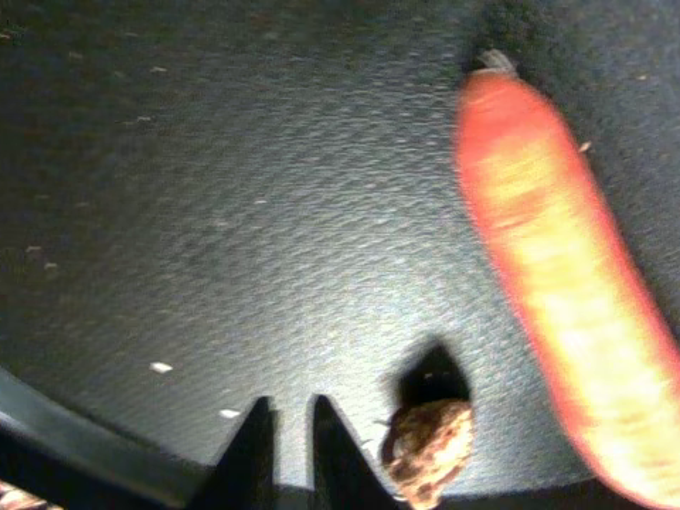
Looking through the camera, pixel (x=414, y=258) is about 13 centimetres away.
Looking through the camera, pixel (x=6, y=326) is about 19 centimetres away.
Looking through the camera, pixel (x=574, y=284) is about 11 centimetres away.
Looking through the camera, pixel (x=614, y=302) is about 11 centimetres away.
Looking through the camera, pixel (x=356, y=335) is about 15 centimetres away.
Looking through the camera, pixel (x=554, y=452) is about 18 centimetres away.
